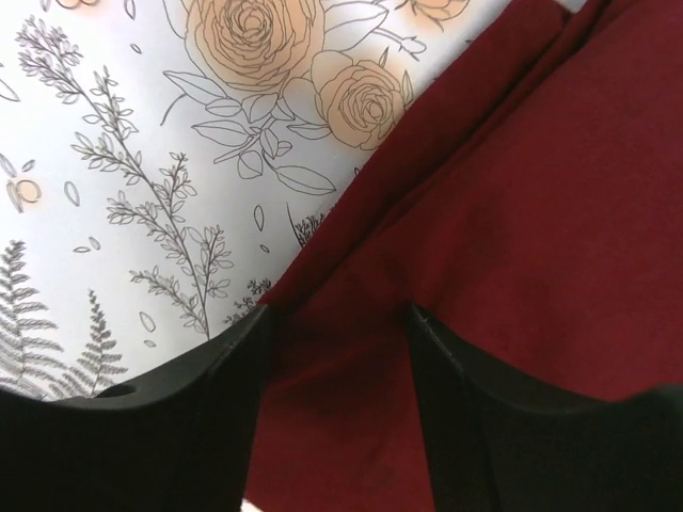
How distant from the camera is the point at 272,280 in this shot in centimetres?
15.3

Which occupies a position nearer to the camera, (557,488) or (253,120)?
(557,488)

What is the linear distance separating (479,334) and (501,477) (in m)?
0.086

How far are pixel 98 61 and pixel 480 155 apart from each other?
0.392 ft

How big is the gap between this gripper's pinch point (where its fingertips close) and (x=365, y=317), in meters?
0.011

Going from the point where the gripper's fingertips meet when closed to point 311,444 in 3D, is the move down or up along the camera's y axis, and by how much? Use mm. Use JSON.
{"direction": "down", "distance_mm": 51}

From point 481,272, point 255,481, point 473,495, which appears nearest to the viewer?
point 473,495

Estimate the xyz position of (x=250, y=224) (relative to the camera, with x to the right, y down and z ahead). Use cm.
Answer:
(-3.2, -1.3, 14.5)

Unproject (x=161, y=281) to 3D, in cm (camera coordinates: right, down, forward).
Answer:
(-6.5, 0.7, 15.1)

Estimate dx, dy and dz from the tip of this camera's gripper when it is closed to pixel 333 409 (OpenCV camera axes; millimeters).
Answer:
(-2, 36, 6)

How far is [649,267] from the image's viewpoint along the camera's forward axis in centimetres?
13.7

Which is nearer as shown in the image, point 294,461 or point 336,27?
point 336,27

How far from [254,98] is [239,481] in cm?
11.1

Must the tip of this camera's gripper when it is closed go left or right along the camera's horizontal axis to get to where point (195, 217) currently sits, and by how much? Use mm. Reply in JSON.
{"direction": "left", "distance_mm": 49}

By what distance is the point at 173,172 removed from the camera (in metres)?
0.138

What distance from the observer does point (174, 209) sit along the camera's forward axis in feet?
0.467

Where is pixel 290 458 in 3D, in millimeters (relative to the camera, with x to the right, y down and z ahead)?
(-20, 76, 160)

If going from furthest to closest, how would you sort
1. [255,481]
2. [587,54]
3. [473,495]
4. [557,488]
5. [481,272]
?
[255,481], [481,272], [587,54], [473,495], [557,488]

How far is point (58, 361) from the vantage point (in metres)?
0.160

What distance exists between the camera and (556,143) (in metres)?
0.125

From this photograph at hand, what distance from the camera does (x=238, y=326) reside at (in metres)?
0.121

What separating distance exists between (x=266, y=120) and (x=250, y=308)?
0.067 m

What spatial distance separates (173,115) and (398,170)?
0.241 ft

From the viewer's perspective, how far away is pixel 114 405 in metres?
0.060

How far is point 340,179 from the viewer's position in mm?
142

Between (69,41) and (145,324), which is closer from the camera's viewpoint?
(69,41)
